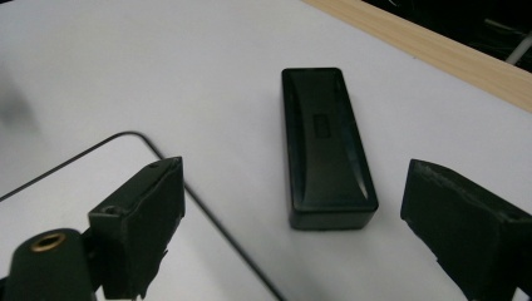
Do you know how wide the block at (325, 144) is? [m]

0.046 metres

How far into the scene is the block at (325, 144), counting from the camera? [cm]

17.2 centimetres

